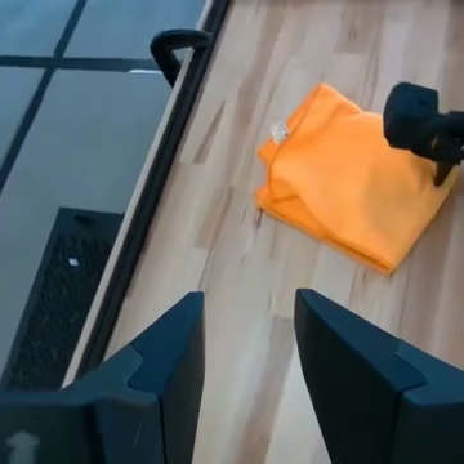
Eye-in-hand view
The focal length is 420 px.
How far away from the fingertips is the yellow towel near (349, 188)? (in cm)
40.6 centimetres
